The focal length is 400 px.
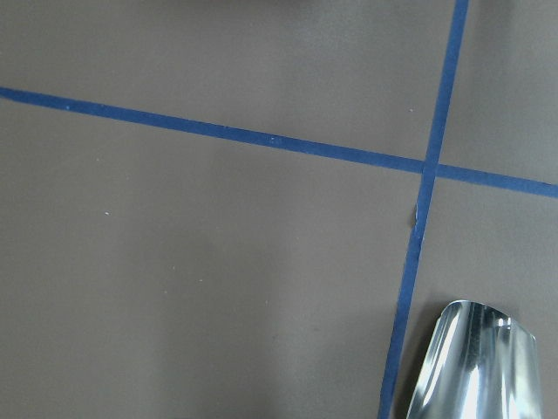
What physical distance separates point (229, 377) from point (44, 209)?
0.20 m

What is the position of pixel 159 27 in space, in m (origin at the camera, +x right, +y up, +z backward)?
(-0.094, 0.142, -0.317)

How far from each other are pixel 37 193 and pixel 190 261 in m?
0.13

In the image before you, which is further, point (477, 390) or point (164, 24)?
point (164, 24)

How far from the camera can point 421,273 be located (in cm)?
31.1

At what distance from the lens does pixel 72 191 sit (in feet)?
1.05

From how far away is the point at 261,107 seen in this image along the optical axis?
1.032ft

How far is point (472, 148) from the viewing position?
1.015 feet

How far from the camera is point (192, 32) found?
1.037ft

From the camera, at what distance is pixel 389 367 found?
12.29 inches

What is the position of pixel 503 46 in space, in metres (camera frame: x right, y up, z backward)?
(0.171, 0.124, -0.308)

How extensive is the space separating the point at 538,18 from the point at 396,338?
269 millimetres

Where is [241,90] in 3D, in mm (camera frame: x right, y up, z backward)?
(-30, 92, -315)

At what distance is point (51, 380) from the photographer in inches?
12.59

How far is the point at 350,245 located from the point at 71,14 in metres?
0.29

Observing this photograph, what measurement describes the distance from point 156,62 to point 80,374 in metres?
0.25

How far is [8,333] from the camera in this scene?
0.32 m

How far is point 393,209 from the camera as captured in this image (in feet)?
1.02

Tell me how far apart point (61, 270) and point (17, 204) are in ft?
0.21
